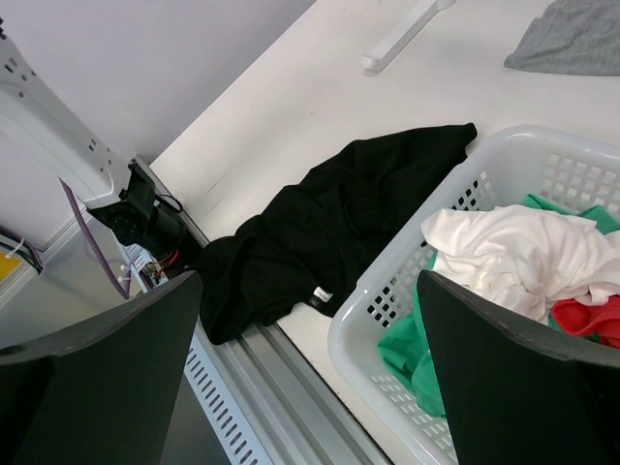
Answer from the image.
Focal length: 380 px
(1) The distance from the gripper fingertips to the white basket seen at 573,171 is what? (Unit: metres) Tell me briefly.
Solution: About 0.276 m.
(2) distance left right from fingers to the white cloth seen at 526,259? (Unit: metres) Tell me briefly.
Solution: Close to 0.139 m to the right.
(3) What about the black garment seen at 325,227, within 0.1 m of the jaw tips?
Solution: no
